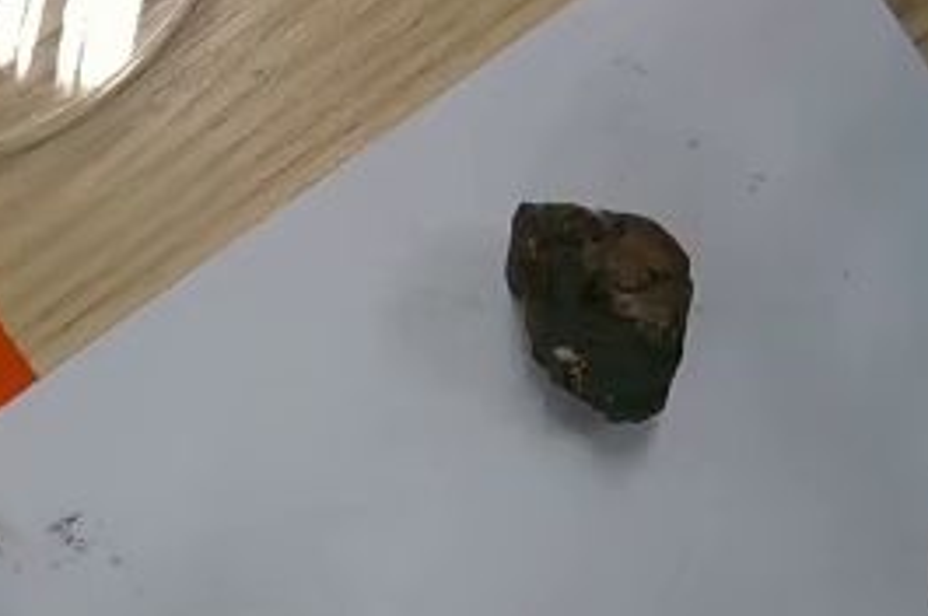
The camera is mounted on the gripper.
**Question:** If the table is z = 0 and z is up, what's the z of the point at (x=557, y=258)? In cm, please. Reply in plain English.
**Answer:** It's 1.6 cm up.

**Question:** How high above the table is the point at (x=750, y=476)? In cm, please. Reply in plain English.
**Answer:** Its height is 0.0 cm.

